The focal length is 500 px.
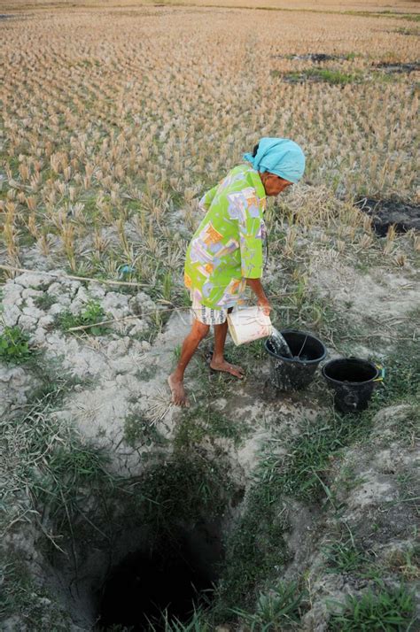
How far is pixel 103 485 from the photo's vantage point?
3.03 m

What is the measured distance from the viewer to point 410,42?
15547 millimetres

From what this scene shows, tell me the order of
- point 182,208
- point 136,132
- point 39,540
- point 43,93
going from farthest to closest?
point 43,93 > point 136,132 > point 182,208 > point 39,540

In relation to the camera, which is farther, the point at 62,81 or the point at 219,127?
the point at 62,81

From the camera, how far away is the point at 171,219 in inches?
205

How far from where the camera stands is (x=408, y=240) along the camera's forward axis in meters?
4.94

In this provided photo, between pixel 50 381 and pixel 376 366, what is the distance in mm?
2115

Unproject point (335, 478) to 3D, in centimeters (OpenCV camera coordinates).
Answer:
(65, 85, 259)

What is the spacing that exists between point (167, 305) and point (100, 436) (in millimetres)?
1242

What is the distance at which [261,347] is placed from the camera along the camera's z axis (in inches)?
138

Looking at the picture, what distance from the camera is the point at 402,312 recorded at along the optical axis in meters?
3.96

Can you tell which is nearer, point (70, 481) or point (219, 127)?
point (70, 481)

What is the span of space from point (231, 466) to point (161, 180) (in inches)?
151

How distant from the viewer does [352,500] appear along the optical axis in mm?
2371

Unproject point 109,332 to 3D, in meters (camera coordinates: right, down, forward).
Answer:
(-0.75, 0.12, 3.69)

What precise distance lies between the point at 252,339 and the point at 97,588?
75.9 inches

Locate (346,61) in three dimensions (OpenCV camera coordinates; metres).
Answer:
(3.50, -6.52, 12.66)

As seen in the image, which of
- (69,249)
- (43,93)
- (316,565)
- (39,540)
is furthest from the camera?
(43,93)

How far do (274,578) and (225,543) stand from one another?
2.10ft

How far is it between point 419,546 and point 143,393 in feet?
6.25

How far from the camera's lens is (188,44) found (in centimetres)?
1438

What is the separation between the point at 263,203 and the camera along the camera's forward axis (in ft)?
8.04

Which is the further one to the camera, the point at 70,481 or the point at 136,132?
the point at 136,132
